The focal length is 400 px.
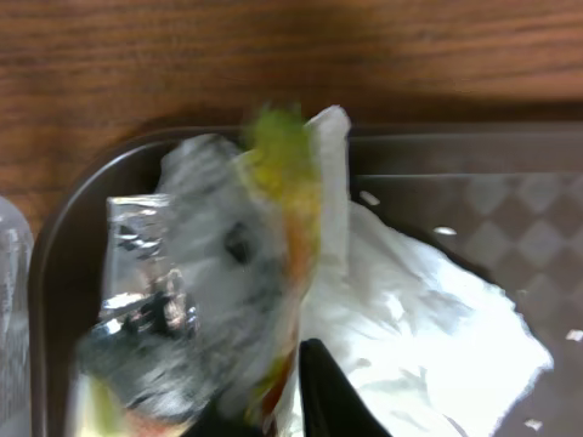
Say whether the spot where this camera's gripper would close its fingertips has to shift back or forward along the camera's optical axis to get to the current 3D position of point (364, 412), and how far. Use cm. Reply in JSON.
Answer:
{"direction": "back", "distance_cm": 3.4}

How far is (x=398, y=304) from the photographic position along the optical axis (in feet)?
0.382

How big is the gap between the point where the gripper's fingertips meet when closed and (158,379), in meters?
0.031

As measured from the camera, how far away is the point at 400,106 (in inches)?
5.21

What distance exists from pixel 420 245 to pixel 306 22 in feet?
0.271

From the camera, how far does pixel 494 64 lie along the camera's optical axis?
133mm

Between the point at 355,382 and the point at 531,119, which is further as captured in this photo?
the point at 531,119

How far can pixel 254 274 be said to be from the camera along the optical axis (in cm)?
9.4

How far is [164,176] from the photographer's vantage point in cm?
12.2

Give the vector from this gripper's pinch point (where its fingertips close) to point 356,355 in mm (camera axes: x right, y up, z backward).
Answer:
(21, -5, -17)

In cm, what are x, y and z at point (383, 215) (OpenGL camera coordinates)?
(3.0, 0.1, -12.9)

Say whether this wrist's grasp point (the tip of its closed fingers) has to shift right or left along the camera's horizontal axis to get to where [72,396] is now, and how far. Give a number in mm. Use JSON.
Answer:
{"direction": "left", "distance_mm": 68}

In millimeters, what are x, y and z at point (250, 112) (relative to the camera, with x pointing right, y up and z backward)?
(-14, 35, -132)

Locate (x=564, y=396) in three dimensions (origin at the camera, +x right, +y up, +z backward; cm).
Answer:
(9.1, -5.9, -13.2)

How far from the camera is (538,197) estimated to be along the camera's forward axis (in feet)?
0.426

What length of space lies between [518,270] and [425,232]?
33 mm

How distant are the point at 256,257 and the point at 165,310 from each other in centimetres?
2.7

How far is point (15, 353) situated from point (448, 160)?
0.146 meters

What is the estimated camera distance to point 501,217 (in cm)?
13.0

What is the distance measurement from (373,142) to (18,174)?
119 millimetres

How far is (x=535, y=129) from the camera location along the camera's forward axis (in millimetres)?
130

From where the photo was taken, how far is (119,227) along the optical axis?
11.2 centimetres
